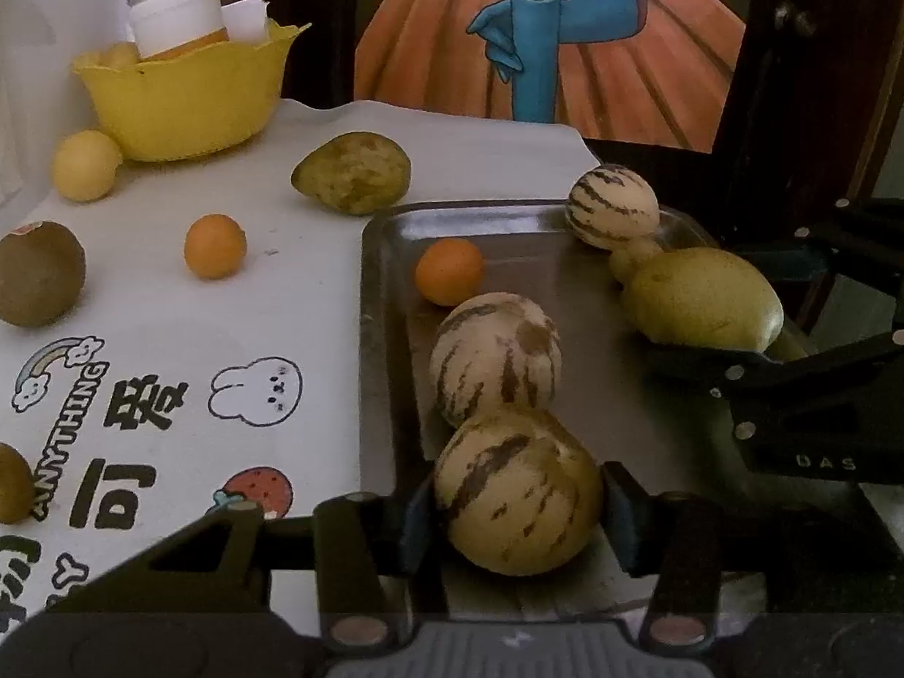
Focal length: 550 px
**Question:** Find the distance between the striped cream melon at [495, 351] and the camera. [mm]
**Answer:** 178mm

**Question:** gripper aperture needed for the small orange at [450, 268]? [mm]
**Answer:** 31mm

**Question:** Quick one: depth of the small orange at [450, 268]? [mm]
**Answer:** 246mm

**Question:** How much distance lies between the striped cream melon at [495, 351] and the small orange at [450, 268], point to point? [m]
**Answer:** 0.081m

